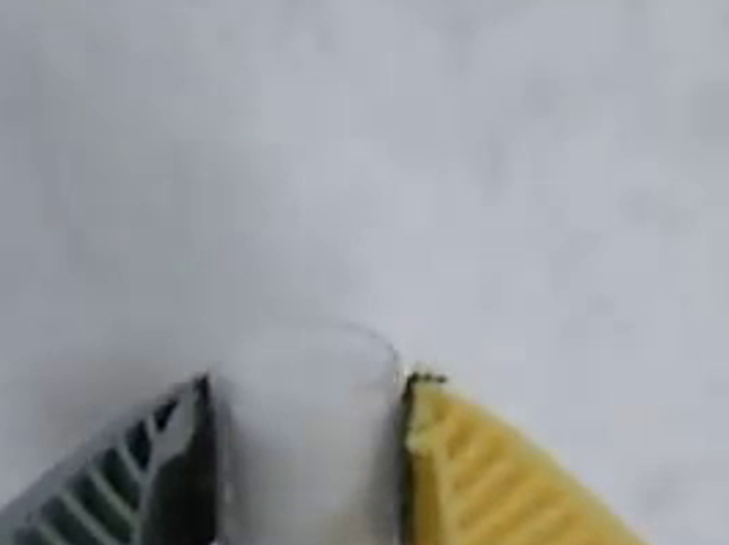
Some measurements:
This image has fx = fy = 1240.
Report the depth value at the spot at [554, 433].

I'd say 0.151 meters.

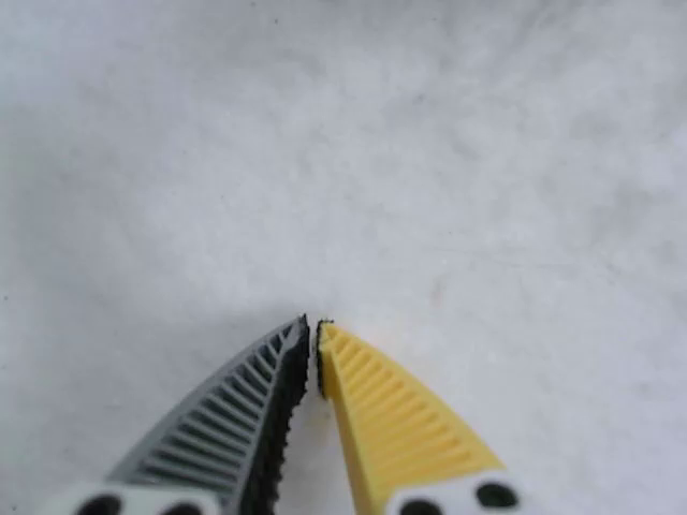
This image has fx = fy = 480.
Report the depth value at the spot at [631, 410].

I'd say 0.118 meters.

